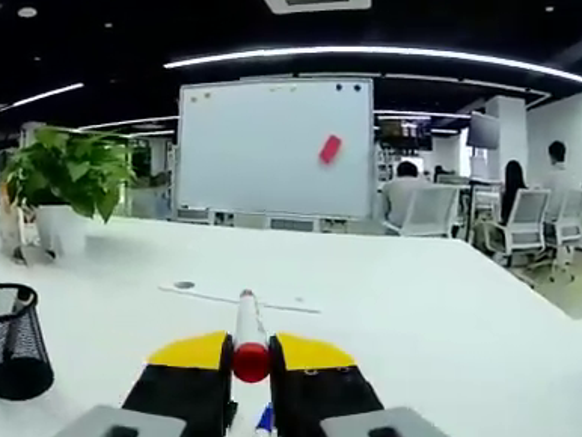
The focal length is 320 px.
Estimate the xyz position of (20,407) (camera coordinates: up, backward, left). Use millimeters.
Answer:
(-195, -178, 242)

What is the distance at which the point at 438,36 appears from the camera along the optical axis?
3427 millimetres

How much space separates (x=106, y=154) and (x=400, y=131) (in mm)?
3270

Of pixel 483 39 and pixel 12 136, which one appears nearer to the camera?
pixel 483 39

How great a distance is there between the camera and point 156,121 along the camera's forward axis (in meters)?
4.622

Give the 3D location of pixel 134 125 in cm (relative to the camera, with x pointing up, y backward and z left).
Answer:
(151.6, -461.8, 254.2)

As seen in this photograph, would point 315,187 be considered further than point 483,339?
Yes

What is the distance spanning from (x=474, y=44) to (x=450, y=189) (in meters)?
2.691

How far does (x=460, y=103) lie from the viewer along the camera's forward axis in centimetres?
489.1

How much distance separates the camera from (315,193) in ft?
4.629

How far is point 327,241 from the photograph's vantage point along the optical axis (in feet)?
3.289

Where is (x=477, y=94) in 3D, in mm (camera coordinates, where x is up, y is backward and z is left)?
(2117, -4784, -3516)

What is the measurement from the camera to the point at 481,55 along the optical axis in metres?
3.587

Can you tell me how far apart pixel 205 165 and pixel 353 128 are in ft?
2.338

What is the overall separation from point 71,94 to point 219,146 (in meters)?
4.948

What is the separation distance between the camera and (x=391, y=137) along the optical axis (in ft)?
11.181

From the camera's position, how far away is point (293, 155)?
55.33 inches

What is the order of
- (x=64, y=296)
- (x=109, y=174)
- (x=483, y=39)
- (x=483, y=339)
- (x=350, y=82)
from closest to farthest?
1. (x=483, y=339)
2. (x=64, y=296)
3. (x=109, y=174)
4. (x=350, y=82)
5. (x=483, y=39)

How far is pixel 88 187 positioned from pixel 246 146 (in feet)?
2.826

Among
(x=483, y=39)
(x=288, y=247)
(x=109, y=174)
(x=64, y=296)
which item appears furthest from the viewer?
(x=483, y=39)

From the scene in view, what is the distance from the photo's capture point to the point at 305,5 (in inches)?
104.75

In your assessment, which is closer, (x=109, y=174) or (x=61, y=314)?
(x=61, y=314)

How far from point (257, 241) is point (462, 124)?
213.39 inches
